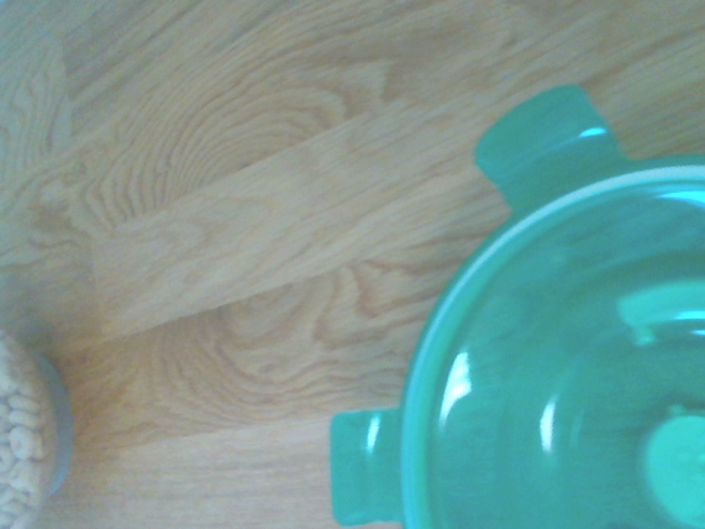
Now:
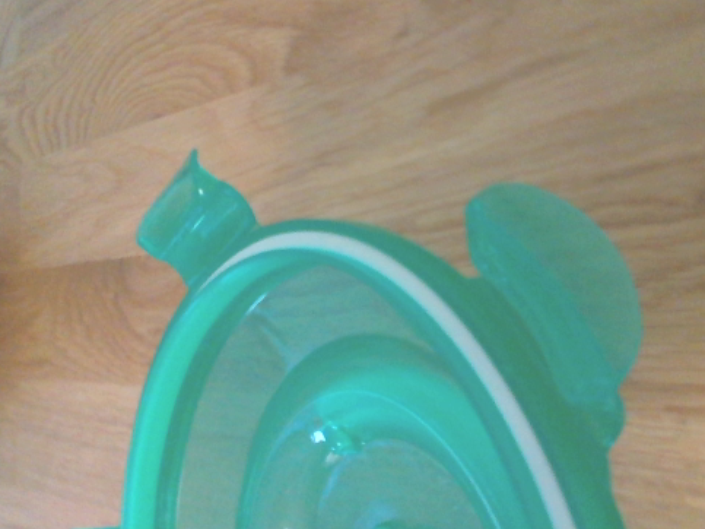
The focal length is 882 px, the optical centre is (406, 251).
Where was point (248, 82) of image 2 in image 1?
[344, 116]
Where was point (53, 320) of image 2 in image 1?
[150, 383]
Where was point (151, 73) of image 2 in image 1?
[232, 127]
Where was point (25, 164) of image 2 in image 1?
[95, 238]
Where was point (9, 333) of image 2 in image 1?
[99, 406]
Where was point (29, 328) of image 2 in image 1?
[123, 395]
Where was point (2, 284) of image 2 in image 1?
[83, 359]
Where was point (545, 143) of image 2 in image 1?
[678, 114]
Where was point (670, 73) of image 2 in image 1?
out of view
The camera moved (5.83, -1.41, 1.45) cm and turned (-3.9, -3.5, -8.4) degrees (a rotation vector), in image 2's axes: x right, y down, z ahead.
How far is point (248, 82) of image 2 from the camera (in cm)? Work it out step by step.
In image 1: (344, 116)
Lens distortion: small
With the camera's turn undone = (344, 116) rotated by (3.9, 3.5, 8.4) degrees = (422, 51)
Shift in x = 422 - 248 = 174 px
Pixels from centre = 422 - 406 = 16 px
Depth = (focal length * move right - pixels from centre * move ahead) / shift = (882 * 5.83 - 16 * 1.45) / 174 = (5142.06 - 23.2) / 174 = 5118.86 / 174 = 29.4 cm
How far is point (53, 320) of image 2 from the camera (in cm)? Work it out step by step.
In image 1: (150, 383)
Lens distortion: small
With the camera's turn undone = (150, 383) rotated by (3.9, 3.5, 8.4) degrees = (197, 287)
Shift in x = 197 - 53 = 144 px
Pixels from centre = 197 - 406 = -209 px
Depth = (focal length * move right - pixels from centre * move ahead) / shift = (882 * 5.83 - (-209) * 1.45) / 144 = (5142.06 - (-303.05)) / 144 = 5445.11 / 144 = 37.8 cm
